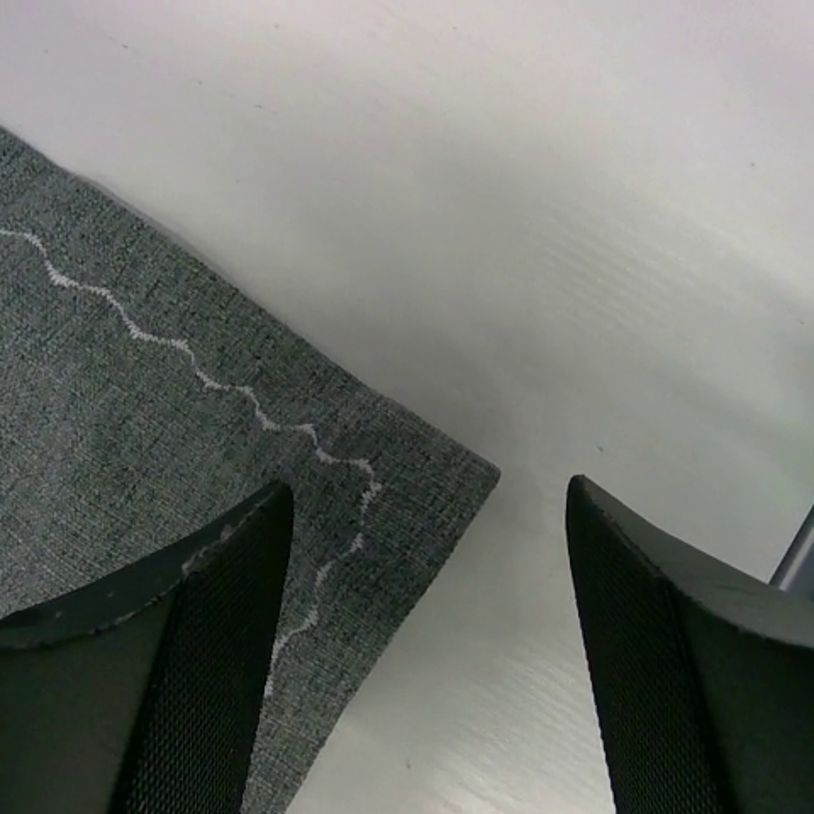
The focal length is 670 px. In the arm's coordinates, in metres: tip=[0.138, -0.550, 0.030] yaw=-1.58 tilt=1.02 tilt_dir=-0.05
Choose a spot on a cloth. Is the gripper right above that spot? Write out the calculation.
Cloth: pixel (87, 394)
Spot straight below the gripper: (419, 495)
Gap right in the image ~ -0.081 m
Gap up in the image ~ 0.024 m
Image right, in the arm's axes = (cos(yaw), sin(yaw)) = (cos(-1.58), sin(-1.58)) = (-0.009, -1.000)
Image up, in the arm's axes = (-sin(yaw), cos(yaw)) = (1.000, -0.009)
Move = gap right * image right + gap up * image up = -0.081 * (-0.009, -1.000) + 0.024 * (1.000, -0.009) = (0.025, 0.081) m
Target = tip + move = (0.138, -0.550) + (0.025, 0.081) = (0.163, -0.469) m
Distance to move = sqrt(0.025**2 + 0.081**2) = 0.085 m
Lined up (within 0.02 m)? 0.085 >= 0.02, so no
